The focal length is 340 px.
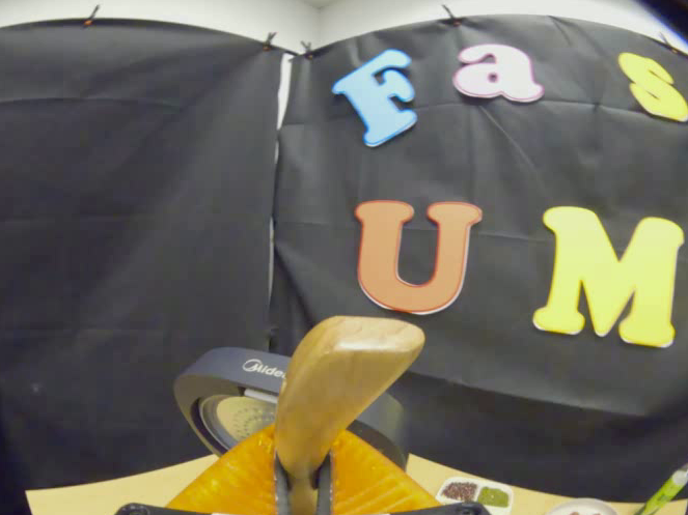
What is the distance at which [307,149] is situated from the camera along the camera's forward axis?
94.2 centimetres

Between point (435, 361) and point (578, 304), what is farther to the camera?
point (435, 361)

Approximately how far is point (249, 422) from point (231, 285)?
736 millimetres

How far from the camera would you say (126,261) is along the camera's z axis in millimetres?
907

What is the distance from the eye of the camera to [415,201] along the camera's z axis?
2.553ft

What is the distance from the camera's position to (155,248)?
98.3 cm

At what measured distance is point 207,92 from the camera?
96.4 centimetres

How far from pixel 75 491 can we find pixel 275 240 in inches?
34.56

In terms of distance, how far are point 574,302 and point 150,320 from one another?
121.2 cm

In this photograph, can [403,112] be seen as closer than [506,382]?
No

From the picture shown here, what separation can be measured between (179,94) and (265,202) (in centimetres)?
59.7

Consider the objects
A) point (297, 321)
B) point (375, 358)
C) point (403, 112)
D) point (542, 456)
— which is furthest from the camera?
point (297, 321)

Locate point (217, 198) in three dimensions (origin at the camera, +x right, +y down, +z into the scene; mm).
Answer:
(-376, -212, 953)

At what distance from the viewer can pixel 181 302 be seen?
3.321 feet

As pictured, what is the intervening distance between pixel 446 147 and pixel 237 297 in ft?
2.430

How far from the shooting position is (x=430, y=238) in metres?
0.754

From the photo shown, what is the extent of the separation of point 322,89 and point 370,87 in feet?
0.557

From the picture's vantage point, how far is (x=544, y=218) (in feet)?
2.082

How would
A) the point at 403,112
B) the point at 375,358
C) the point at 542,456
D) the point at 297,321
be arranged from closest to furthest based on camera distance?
the point at 375,358
the point at 542,456
the point at 403,112
the point at 297,321

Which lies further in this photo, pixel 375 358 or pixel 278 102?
pixel 278 102

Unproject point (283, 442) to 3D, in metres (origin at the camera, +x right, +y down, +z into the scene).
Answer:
(-0.017, 0.065, 0.088)

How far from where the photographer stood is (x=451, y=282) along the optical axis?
721 mm

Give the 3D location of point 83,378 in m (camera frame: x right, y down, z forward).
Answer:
(-0.836, 0.428, 0.774)
